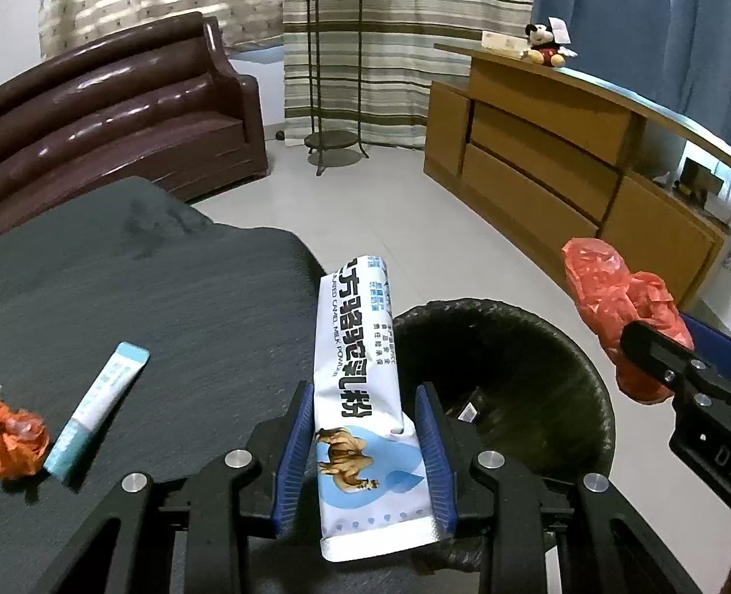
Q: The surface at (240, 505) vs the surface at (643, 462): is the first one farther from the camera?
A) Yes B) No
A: B)
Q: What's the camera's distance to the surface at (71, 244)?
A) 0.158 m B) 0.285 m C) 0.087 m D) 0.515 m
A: B)
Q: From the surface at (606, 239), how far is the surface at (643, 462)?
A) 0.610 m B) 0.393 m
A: A)
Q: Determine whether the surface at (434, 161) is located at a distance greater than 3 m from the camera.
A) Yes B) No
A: B)
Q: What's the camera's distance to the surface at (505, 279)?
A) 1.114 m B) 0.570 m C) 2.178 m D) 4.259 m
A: A)
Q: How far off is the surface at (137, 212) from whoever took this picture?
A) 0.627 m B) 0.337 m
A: B)
